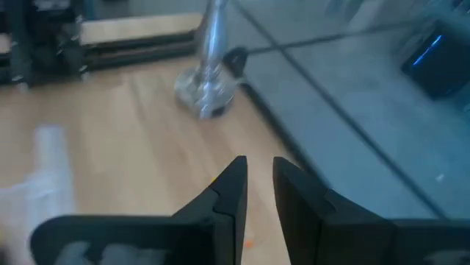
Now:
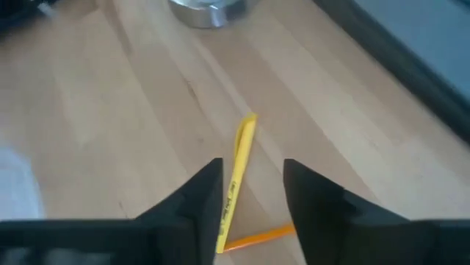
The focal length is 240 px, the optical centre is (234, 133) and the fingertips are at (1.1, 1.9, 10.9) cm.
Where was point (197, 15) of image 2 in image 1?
[193, 110]
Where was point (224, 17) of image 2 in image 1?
[209, 115]
